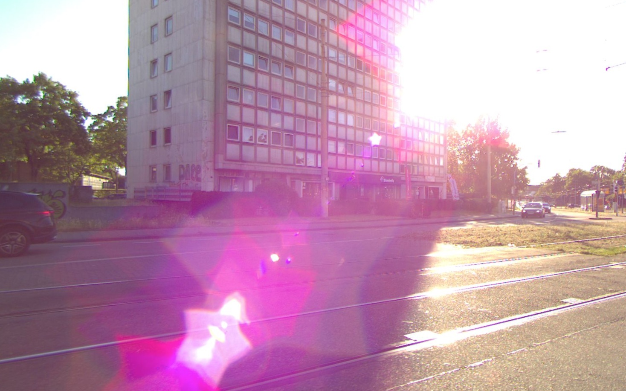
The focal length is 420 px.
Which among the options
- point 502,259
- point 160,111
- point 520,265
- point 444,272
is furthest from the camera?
point 160,111

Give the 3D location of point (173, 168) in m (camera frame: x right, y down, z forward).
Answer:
(-11.13, -2.09, 34.44)

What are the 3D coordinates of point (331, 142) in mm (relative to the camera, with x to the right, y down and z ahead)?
(2002, -5321, 43392)

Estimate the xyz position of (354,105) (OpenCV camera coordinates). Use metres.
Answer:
(4.36, -9.12, 43.96)

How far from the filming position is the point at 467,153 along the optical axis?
68.7 metres

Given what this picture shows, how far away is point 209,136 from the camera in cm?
3222

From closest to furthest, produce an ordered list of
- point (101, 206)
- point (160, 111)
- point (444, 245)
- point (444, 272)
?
point (444, 272)
point (444, 245)
point (101, 206)
point (160, 111)

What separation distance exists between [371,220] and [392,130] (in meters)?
26.4

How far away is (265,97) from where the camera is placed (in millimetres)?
35540

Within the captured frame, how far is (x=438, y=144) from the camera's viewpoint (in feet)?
190

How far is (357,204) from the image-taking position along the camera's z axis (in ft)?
106

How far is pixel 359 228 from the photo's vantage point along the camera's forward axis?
19.9m

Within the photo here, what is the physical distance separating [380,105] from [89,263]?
41851mm

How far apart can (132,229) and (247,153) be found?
1814 cm

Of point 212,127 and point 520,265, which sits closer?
point 520,265

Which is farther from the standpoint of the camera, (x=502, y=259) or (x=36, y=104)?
(x=36, y=104)

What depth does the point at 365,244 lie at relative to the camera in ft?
40.7

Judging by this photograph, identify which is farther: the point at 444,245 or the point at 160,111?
the point at 160,111

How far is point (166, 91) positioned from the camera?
117 ft

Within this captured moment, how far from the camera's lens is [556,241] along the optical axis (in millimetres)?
12927

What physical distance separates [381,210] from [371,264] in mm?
24126

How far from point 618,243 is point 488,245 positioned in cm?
427

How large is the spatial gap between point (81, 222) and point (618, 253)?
14225mm
